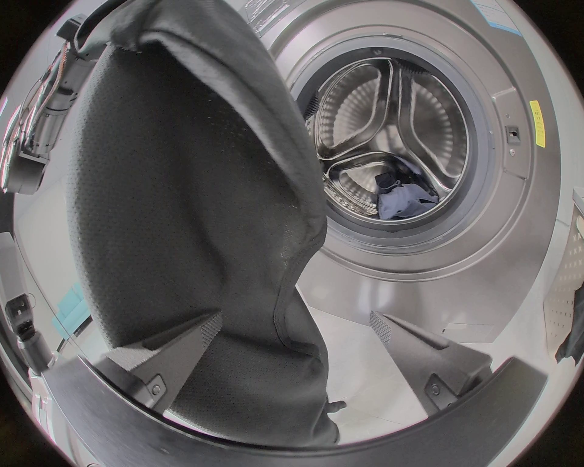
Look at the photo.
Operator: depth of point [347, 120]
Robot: 412 millimetres
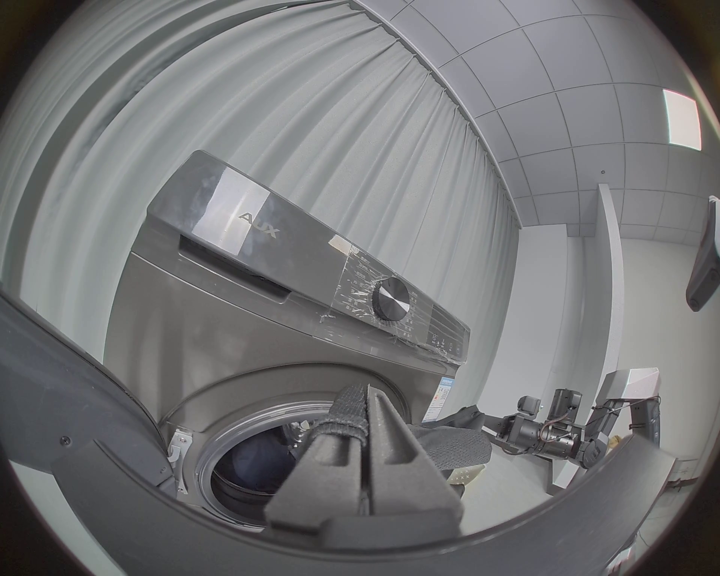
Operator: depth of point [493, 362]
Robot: 1975 millimetres
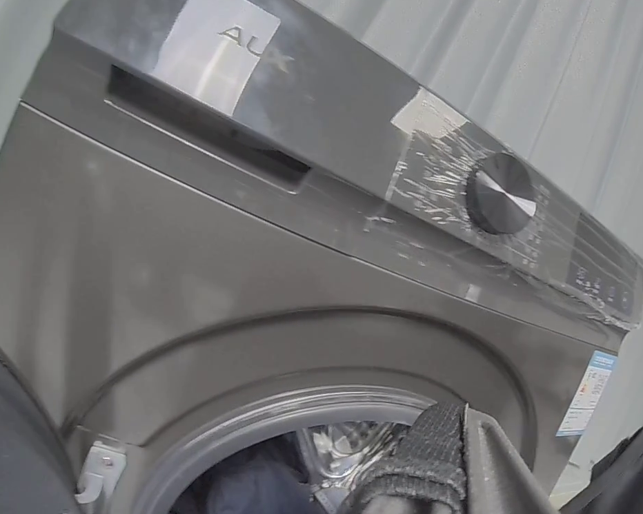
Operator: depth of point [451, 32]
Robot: 730 millimetres
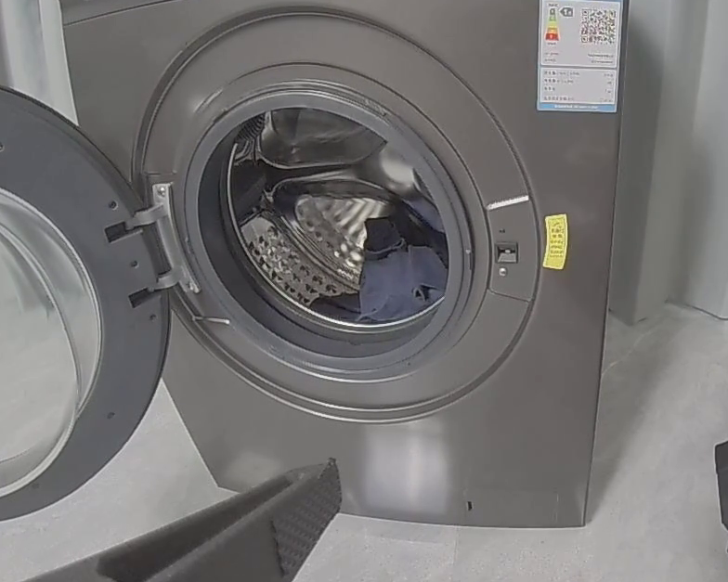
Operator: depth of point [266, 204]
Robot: 866 millimetres
